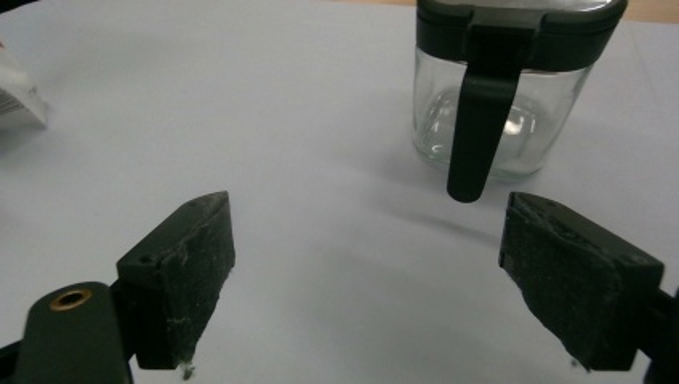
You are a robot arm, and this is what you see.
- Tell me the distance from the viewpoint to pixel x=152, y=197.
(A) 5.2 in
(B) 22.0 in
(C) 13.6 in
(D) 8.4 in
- D
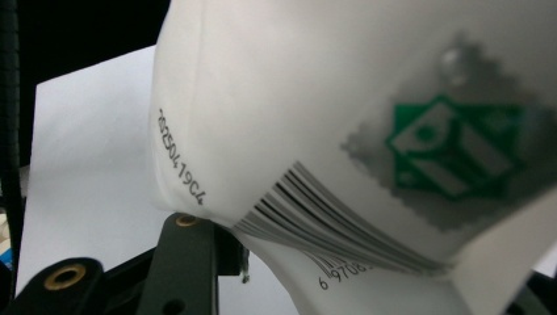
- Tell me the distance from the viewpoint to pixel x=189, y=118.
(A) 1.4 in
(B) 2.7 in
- B
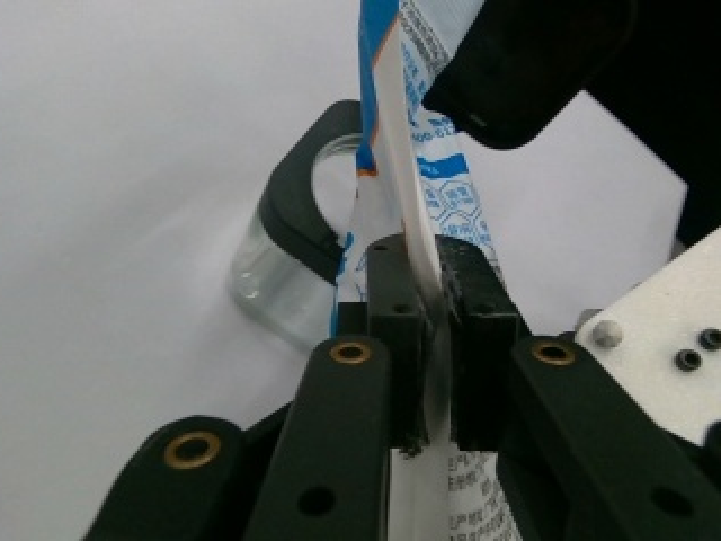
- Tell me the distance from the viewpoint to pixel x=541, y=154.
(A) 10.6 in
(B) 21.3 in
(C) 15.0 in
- C
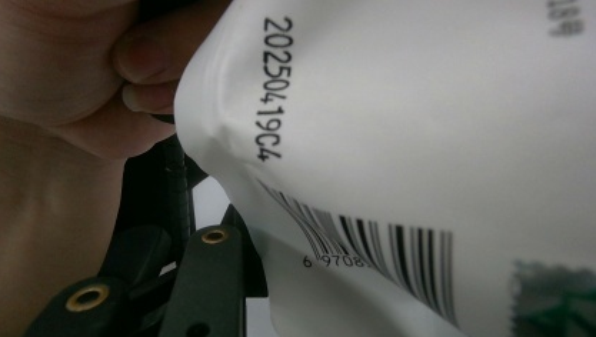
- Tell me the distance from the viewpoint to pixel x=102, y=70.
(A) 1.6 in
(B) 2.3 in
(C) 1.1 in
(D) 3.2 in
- D
